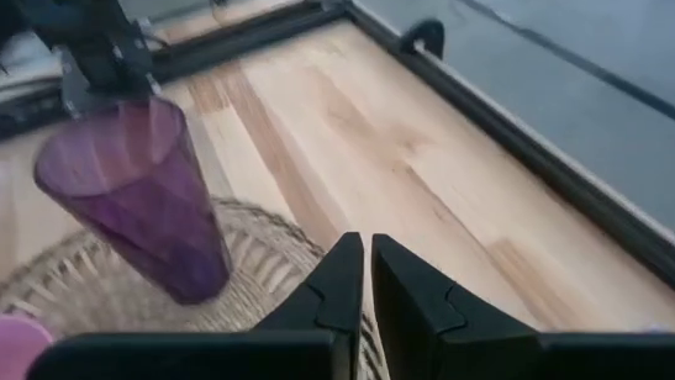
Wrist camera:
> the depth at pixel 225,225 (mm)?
379 millimeters
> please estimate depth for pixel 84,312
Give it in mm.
333 millimeters
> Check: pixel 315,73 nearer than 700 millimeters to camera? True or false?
True
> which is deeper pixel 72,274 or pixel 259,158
Pixel 259,158
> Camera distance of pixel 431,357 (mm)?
63 millimeters
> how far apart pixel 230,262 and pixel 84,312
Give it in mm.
130 millimeters
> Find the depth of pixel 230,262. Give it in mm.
340 millimeters
